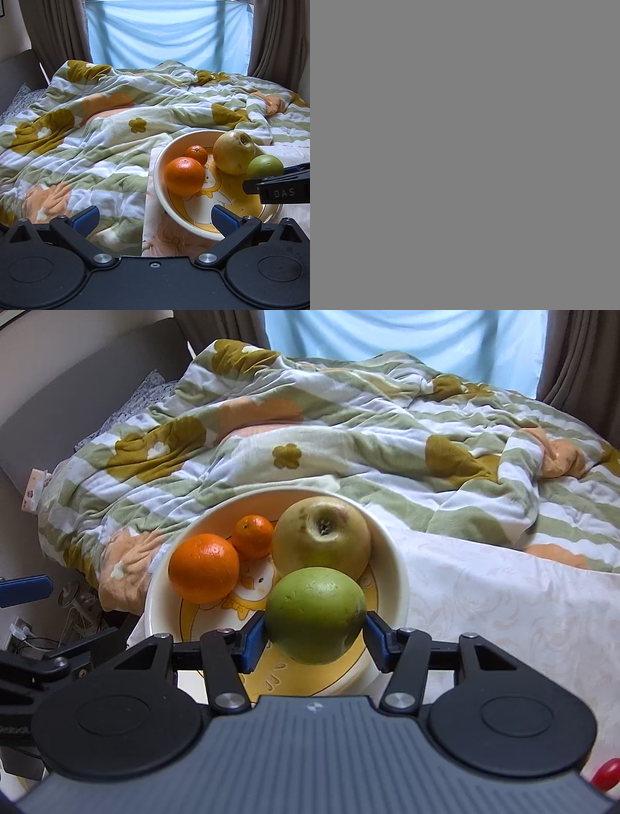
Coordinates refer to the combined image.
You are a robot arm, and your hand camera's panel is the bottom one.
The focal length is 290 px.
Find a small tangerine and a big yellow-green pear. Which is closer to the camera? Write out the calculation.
Small tangerine: pixel (253, 536), depth ~ 22.7 cm
Big yellow-green pear: pixel (321, 537), depth ~ 18.1 cm
Comparison: 18.1 < 22.7
Answer: big yellow-green pear
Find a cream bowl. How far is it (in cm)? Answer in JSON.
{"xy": [155, 605], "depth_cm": 20.1}
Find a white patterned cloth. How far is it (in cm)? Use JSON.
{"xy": [504, 601], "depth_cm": 19.4}
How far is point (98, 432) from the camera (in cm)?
80.1
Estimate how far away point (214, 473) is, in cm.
62.8
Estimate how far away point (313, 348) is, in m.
1.176
